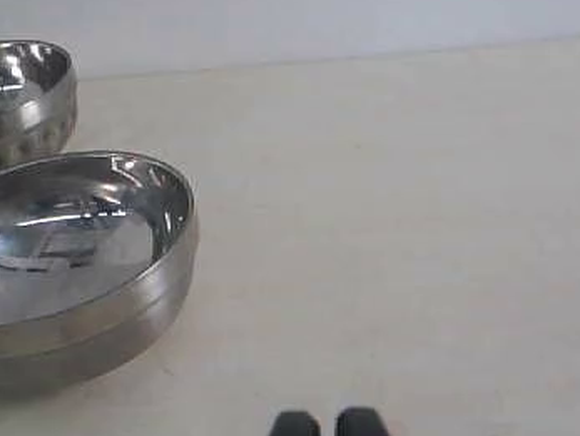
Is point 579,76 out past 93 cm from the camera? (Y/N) N
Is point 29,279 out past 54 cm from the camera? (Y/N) N
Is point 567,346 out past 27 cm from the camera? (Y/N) Y
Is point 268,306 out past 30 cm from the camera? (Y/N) Y
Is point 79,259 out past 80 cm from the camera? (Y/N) N
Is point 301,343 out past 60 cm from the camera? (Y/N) N
